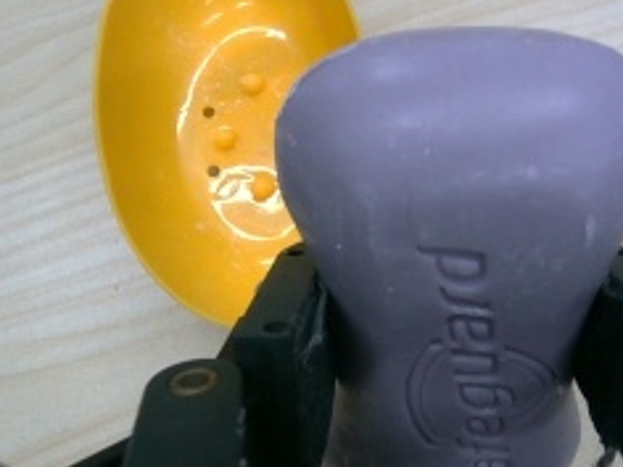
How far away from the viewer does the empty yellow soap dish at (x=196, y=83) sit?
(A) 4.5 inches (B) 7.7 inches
(B)
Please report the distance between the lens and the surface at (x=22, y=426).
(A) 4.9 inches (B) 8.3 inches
(B)
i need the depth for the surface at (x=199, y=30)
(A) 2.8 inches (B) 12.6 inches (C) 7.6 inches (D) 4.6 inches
(C)
